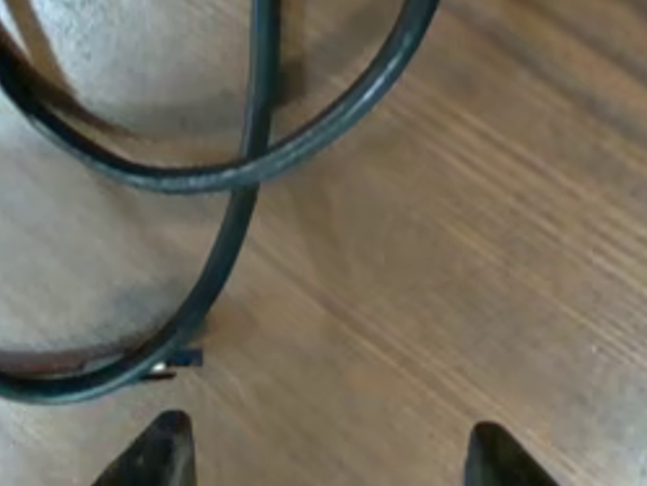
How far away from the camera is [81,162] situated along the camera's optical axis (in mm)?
203

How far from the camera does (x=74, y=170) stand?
8.28 inches

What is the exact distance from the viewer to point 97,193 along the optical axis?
21.0 cm

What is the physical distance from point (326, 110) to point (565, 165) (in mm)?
45

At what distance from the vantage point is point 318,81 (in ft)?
0.554

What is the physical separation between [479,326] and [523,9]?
0.207 feet

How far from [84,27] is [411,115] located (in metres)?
0.083

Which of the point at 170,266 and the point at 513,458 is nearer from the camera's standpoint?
the point at 513,458

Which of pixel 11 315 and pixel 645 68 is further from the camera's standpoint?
pixel 11 315

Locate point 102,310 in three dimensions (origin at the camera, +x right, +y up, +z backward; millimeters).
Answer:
(-57, -17, -222)

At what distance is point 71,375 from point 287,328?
0.073 metres

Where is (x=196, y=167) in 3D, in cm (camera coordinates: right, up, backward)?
(-2.8, 1.7, -18.5)

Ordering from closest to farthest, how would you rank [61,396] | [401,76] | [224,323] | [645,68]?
[645,68]
[401,76]
[224,323]
[61,396]

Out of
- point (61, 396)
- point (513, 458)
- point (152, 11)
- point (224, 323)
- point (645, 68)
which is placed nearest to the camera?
point (513, 458)

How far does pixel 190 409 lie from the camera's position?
0.219 metres

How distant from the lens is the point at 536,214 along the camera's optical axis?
15.6 cm

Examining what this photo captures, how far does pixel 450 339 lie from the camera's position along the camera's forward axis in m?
0.175

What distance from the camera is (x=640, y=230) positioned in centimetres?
14.8

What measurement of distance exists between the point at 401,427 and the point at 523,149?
0.070 m

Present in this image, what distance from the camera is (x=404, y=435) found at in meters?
0.189

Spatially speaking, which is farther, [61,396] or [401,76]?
[61,396]

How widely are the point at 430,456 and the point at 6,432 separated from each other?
140mm

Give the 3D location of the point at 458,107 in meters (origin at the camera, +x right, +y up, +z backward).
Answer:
(0.025, 0.025, -0.156)
